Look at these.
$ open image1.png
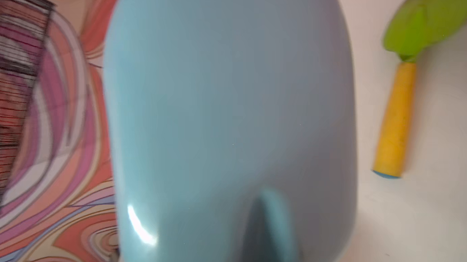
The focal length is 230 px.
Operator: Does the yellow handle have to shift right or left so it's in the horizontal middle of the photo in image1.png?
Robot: left
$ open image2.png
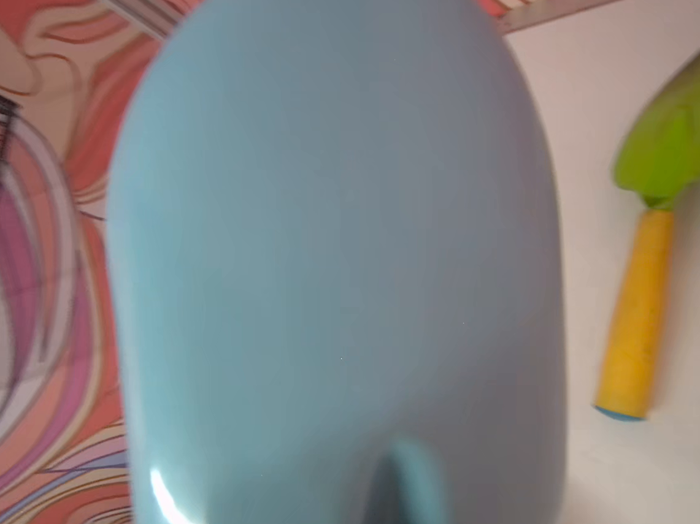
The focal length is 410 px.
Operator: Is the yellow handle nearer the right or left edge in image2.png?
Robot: right
